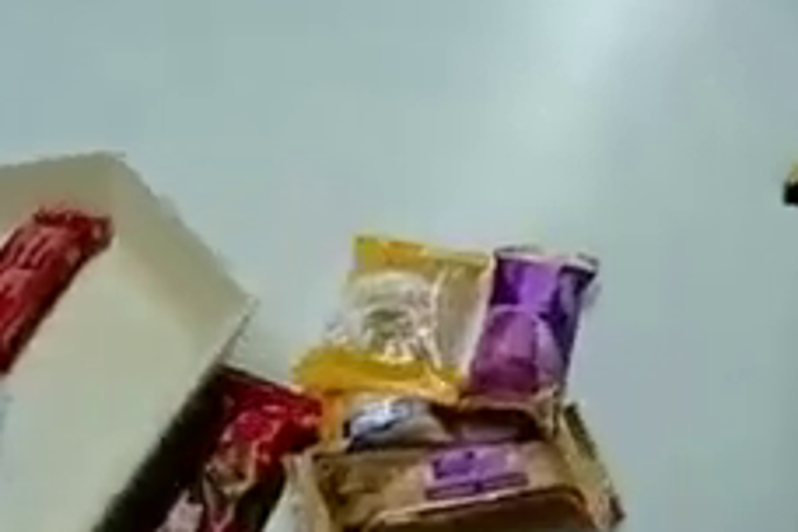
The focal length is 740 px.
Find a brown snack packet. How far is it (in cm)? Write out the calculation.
Pixel: (379, 509)
Opposite edges: (299, 526), (601, 463)
Apparent span = √((601 - 299)² + (526 - 463)²) = 309 px
True span ≈ 8.4 cm
Distance from the camera = focal length × true span / apparent span = 740 × 8.4 / 309 = 20.1 cm
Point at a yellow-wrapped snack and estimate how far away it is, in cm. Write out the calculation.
Pixel: (404, 327)
Opposite edges: (337, 311), (475, 335)
Apparent span = √((475 - 337)² + (335 - 311)²) = 140 px
True span ≈ 4.4 cm
Distance from the camera = focal length × true span / apparent span = 740 × 4.4 / 140 = 23.3 cm
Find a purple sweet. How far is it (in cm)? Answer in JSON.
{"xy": [526, 341], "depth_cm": 21.8}
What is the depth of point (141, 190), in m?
0.258
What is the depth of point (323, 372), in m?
0.223
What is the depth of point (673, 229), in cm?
28.5
